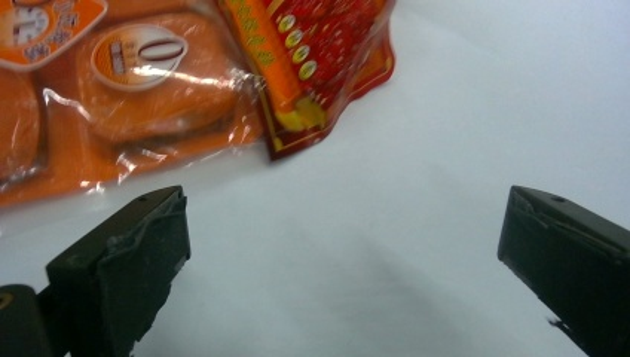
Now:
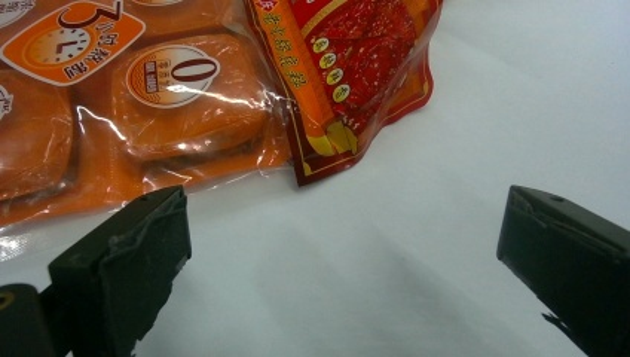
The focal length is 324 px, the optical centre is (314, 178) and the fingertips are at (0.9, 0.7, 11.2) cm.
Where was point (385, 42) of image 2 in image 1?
[348, 19]
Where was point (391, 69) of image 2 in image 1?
[354, 45]
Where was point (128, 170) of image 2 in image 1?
[101, 152]
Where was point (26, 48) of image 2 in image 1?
out of view
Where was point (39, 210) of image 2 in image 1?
[11, 195]
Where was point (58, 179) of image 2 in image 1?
[28, 163]
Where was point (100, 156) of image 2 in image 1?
[70, 139]
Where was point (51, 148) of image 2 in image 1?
[18, 132]
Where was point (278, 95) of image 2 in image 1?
[248, 73]
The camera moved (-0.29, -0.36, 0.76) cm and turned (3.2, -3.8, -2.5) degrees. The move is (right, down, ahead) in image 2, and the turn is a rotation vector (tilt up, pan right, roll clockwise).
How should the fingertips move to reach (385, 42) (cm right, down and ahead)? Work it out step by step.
Same point in image 1: (348, 19)
Lens distortion: small
Without the rotation = (348, 19) rotated by (-3.2, 3.8, 2.5) degrees = (375, 42)
Disparity in x = 375 - 385 = -10 px
Pixels from centre = 375 - 314 = 61 px
Depth = (focal length × move right - pixels from centre × move ahead) / disparity = (324 × (-0.29) - 61 × 0.76) / (-10) = (-93.96 - 46.36) / (-10) = -140.32 / (-10) = 14.0 cm
Right of the camera = (x - centre x) × depth / focal length = (385 - 314) × 14.0 / 324 = 3.1 cm
Down from the camera = (y - centre y) × depth / focal length = (42 - 178) × 14.0 / 324 = -5.9 cm
From the fingertips = (right, down, depth) - fingertips = (3.1, -5.9, 14.0) - (0.9, 0.7, 11.2) = (2.2, -6.6, 2.8) cm
Would closing now pinch that exact spot? no
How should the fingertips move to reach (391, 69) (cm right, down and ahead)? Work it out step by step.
Same point in image 1: (354, 45)
Lens distortion: small
Without the rotation = (354, 45) rotated by (-3.2, 3.8, 2.5) degrees = (380, 67)
Disparity in x = 380 - 391 = -11 px
Pixels from centre = 380 - 314 = 66 px
Depth = (focal length × move right - pixels from centre × move ahead) / disparity = (324 × (-0.29) - 66 × 0.76) / (-11) = (-93.96 - 50.16) / (-11) = -144.12 / (-11) = 13.1 cm
Right of the camera = (x - centre x) × depth / focal length = (391 - 314) × 13.1 / 324 = 3.1 cm
Down from the camera = (y - centre y) × depth / focal length = (69 - 178) × 13.1 / 324 = -4.4 cm
From the fingertips = (right, down, depth) - fingertips = (3.1, -4.4, 13.1) - (0.9, 0.7, 11.2) = (2.2, -5.1, 1.9) cm
Would closing now pinch that exact spot? no
